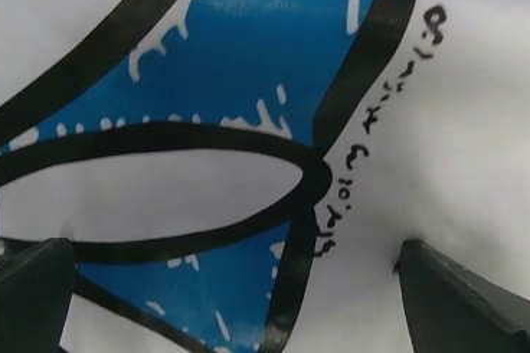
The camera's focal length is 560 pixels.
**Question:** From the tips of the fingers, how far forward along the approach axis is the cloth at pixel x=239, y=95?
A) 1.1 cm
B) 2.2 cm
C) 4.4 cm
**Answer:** B) 2.2 cm

